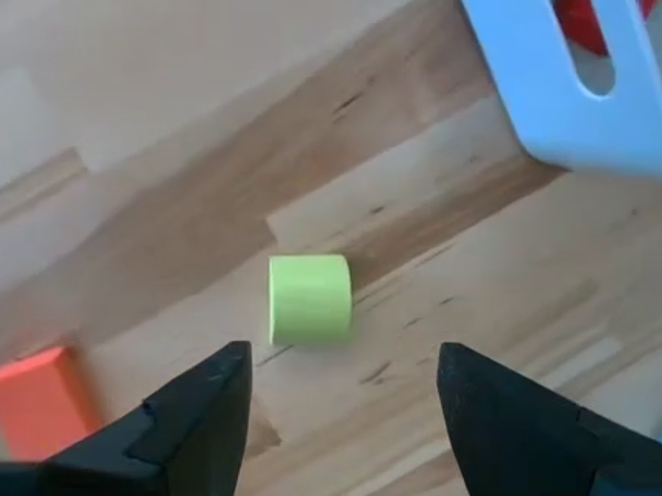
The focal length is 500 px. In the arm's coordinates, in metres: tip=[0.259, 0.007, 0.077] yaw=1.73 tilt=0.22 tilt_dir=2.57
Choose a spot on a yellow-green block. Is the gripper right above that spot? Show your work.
Yellow-green block: pixel (311, 294)
Spot straight below the gripper: (308, 296)
Error right in the picture ≈ 0.001 m
Error up in the picture ≈ 0.001 m
Picture right, in the arm's axes = (cos(yaw), sin(yaw)) = (cos(1.73), sin(1.73)) = (-0.159, 0.987)
Picture up, in the arm's axes = (-sin(yaw), cos(yaw)) = (-0.987, -0.159)
Move = error right * picture right + error up * picture up = 0.001 * (-0.159, 0.987) + 0.001 * (-0.987, -0.159) = (-0.001, 0.001) m
Goal = tip + move = (0.259, 0.007) + (-0.001, 0.001) = (0.258, 0.008) m
Length of the move = sqrt((-0.001)^2 + 0.001^2) = 0.001 m
Lined up (within 0.02 m)? 0.001 < 0.02, so yes
